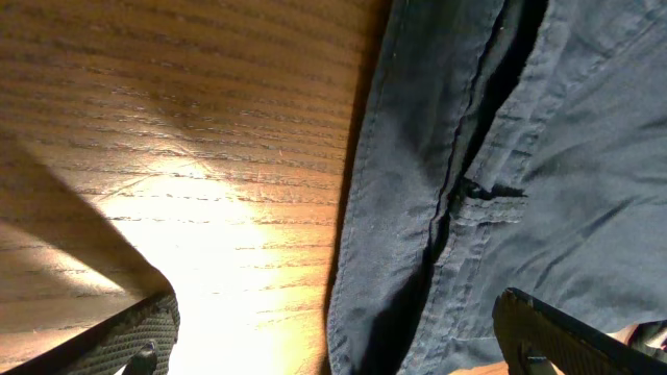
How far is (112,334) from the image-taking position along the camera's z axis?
0.068 meters

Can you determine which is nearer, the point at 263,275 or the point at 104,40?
the point at 104,40

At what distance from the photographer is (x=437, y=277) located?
137mm

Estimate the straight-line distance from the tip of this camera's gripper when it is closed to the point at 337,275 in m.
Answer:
0.023

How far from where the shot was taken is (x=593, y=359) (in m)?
0.061

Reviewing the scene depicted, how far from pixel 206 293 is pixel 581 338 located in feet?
0.304

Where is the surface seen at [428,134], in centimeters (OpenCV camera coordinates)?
(3.0, -1.7, 10.7)

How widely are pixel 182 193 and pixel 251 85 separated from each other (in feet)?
0.102

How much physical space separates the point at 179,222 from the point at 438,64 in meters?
0.084

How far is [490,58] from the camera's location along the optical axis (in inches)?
4.09

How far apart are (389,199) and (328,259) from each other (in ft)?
0.095

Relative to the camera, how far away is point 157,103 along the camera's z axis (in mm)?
72

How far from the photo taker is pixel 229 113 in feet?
0.260

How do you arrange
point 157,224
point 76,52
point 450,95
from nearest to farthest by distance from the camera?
point 76,52 → point 157,224 → point 450,95

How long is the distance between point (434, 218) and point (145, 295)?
96 millimetres

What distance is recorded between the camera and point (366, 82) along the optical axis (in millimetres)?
92

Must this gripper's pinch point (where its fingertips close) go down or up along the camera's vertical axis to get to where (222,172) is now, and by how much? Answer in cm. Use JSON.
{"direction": "up", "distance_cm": 3.8}

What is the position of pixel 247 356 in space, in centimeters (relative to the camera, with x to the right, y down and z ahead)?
(-3.1, 6.0, 11.9)

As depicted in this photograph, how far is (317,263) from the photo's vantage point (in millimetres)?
114

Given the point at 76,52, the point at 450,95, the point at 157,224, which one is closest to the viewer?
the point at 76,52

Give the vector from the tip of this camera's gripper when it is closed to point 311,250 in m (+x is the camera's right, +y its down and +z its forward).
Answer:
(-0.007, -0.013, 0.015)

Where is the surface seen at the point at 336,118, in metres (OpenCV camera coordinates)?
(0.000, -0.019, 0.092)

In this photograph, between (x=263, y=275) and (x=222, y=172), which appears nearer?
(x=222, y=172)

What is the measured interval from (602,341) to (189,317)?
10.3 centimetres

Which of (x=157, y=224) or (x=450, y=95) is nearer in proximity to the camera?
(x=157, y=224)

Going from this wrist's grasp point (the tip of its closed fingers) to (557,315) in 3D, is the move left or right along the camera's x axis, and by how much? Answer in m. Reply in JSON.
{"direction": "right", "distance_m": 0.050}

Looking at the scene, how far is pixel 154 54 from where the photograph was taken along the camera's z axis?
6.7 centimetres
